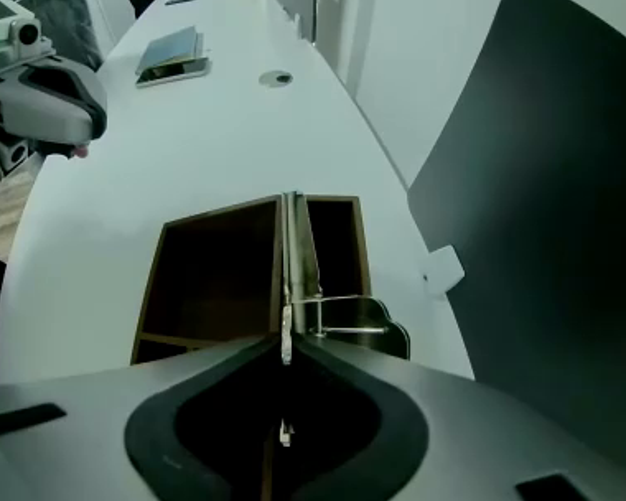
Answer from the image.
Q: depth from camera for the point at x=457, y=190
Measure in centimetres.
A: ~19.7 centimetres
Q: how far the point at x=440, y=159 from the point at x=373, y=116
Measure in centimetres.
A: ~37.2 centimetres
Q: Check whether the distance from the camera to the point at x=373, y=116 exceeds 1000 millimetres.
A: No
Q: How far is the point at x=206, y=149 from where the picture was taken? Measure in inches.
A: ~12.9 inches
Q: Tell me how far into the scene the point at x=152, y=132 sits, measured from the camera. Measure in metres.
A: ~0.336 metres
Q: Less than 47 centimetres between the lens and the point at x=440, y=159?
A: Yes
